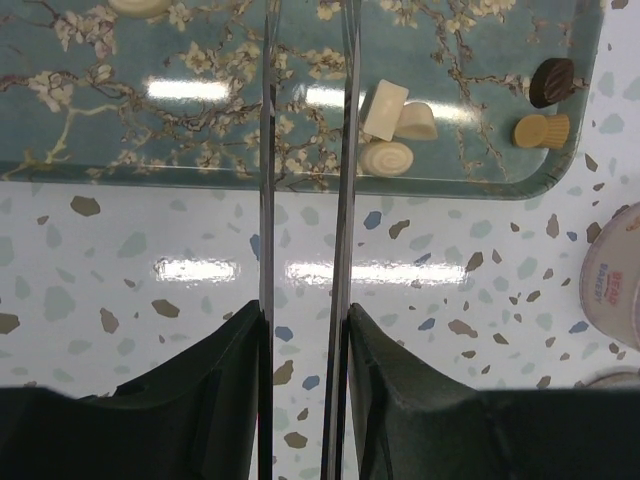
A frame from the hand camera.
camera to the blossom-patterned tray at (151, 120) distance pls
Answer: Approximately 257 mm
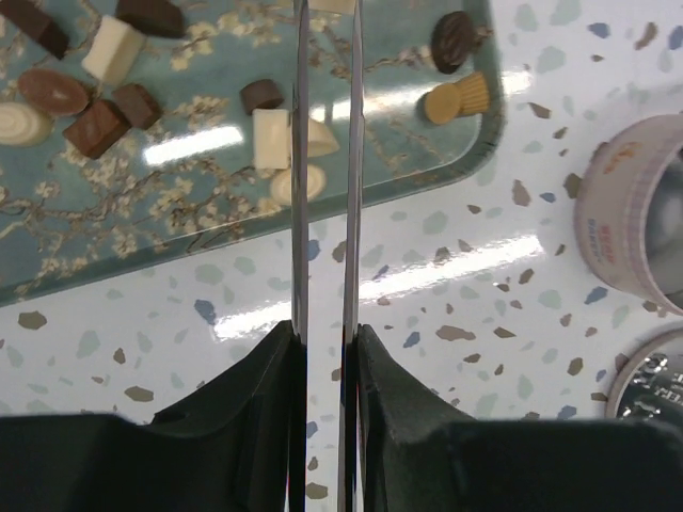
camera to the teal floral tray at (160, 248) distance pls
Answer: Approximately 282 mm
